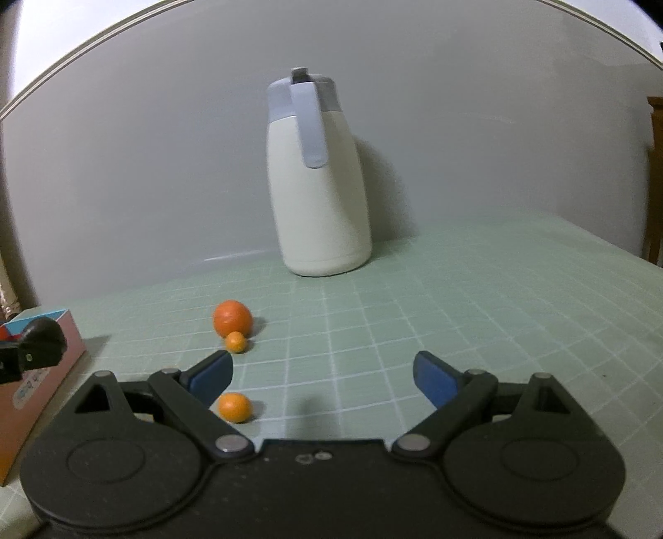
1. Which is narrower in reality: the tall white thermos jug or the small orange fruit at <235, 409>?
the small orange fruit
2. Express, in the camera's frame, the shift needed to bring the small orange fruit at <235, 409> to the location of the tall white thermos jug at <316, 182>: left/right, up/down, forward/back. Use millimetres.
49 millimetres right, 204 millimetres up, 173 millimetres forward
3. Image question: is the tiny orange fruit at <235, 343> up or down from the tall white thermos jug?
down
